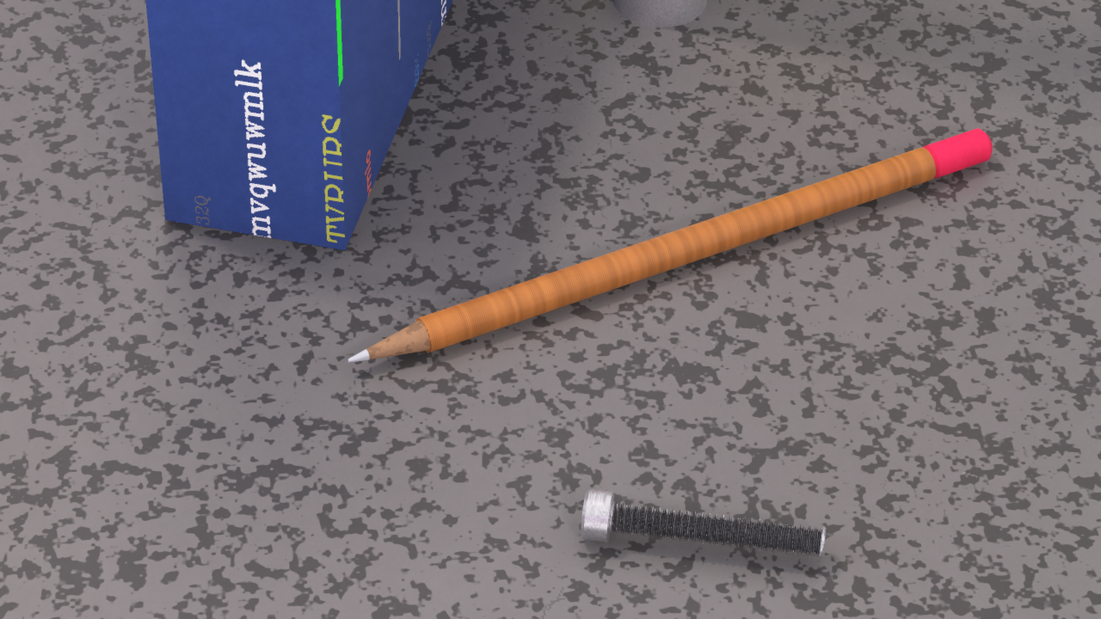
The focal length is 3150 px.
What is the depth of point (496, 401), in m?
0.603
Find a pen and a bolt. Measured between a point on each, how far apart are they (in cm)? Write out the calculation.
Pen: at (683, 246), depth ≈ 62.8 cm
Bolt: at (688, 526), depth ≈ 57.1 cm
Offset in the image plane ≈ 5.2 cm
Depth offset = 62.8 - 57.1 = 5.7 cm
Straight-line distance = √(offset in the image plane² + depth offset²) = √(5.2² + 5.7²) = 7.7 cm
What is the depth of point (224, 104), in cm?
61.5
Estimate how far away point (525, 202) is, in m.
0.646
